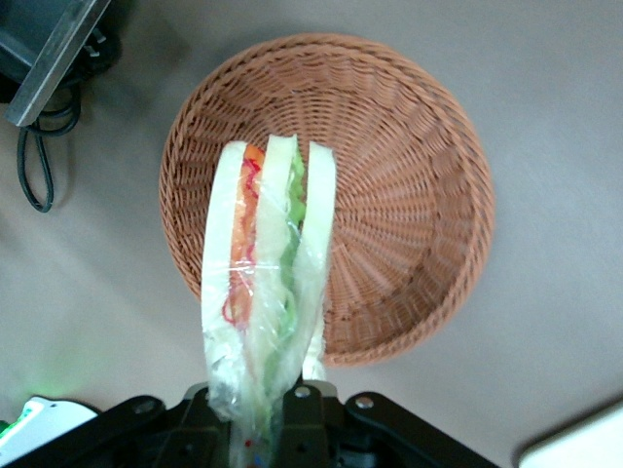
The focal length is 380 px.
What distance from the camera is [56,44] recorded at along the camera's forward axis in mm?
299

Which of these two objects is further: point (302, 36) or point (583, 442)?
point (583, 442)

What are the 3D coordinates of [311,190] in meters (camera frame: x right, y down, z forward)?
(-0.001, -0.019, 0.151)

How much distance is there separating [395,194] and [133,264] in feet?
1.058

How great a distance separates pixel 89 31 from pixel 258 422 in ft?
1.106

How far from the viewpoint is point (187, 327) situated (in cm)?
46.9

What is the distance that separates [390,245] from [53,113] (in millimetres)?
378

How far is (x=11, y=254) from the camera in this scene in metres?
0.496

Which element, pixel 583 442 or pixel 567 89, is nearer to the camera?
pixel 567 89

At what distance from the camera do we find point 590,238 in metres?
0.333

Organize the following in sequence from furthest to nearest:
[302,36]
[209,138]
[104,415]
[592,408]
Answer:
[592,408]
[209,138]
[302,36]
[104,415]

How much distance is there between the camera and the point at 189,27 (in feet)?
1.157

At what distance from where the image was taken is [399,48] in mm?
319

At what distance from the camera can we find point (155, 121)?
1.283ft

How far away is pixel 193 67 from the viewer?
36.4cm

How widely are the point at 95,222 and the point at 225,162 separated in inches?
14.77

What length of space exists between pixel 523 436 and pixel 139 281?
47.6cm

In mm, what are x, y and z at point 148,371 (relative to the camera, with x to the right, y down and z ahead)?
(-224, 180, 509)

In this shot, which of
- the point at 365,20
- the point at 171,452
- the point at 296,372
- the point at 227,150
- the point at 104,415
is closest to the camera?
the point at 171,452

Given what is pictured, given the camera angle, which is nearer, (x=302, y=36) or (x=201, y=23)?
(x=302, y=36)

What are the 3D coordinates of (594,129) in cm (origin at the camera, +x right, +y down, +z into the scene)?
(22.9, -8.9, 30.6)

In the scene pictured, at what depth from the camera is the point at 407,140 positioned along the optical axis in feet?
1.074

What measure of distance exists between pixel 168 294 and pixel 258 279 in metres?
0.371
